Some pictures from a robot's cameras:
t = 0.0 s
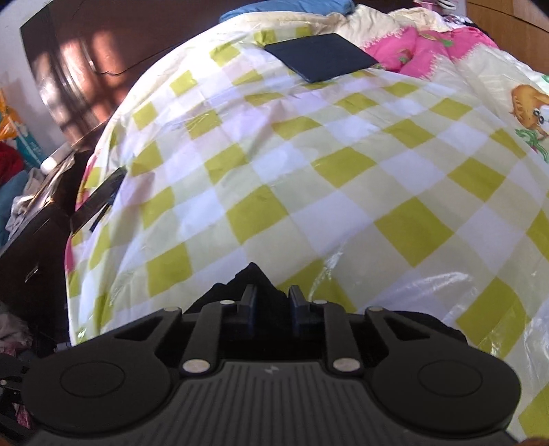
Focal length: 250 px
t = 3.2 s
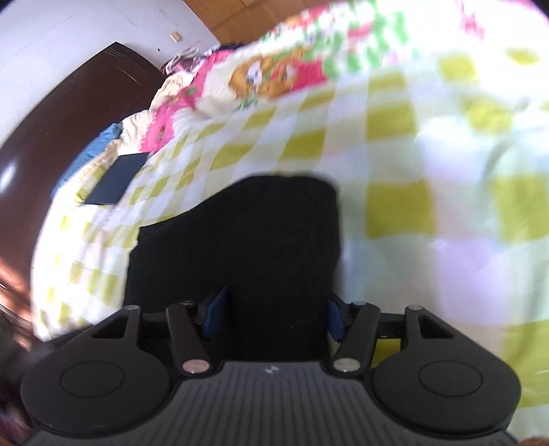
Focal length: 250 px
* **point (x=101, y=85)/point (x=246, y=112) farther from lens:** point (x=101, y=85)
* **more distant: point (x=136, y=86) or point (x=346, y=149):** point (x=136, y=86)
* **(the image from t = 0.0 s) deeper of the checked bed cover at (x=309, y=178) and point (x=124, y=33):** point (x=124, y=33)
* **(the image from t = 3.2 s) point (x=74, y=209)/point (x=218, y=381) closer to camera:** point (x=218, y=381)
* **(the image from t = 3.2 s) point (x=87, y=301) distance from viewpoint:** 0.403 metres
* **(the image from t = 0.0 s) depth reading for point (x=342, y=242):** 0.205 metres
